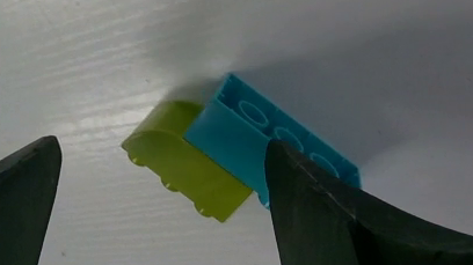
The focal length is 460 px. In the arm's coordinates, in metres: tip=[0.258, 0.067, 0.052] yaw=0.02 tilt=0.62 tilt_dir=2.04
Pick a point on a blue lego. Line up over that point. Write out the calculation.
Blue lego: pixel (233, 130)
Where the gripper would land: (172, 134)
Offset right in the image ≈ 0.021 m
Offset up in the image ≈ 0.004 m
Image right, in the arm's axes = (cos(yaw), sin(yaw)) = (cos(0.02), sin(0.02)) = (1.000, 0.020)
Image up, in the arm's axes = (-sin(yaw), cos(yaw)) = (-0.020, 1.000)
Move = offset right × image right + offset up × image up = 0.021 × (1.000, 0.020) + 0.004 × (-0.020, 1.000) = (0.021, 0.004) m
New position = tip + move = (0.258, 0.067) + (0.021, 0.004) = (0.279, 0.071) m
Length of the move = √(0.021² + 0.004²) = 0.021 m
Lined up before the move (within 0.02 m)? 0.021 ≥ 0.02, so no
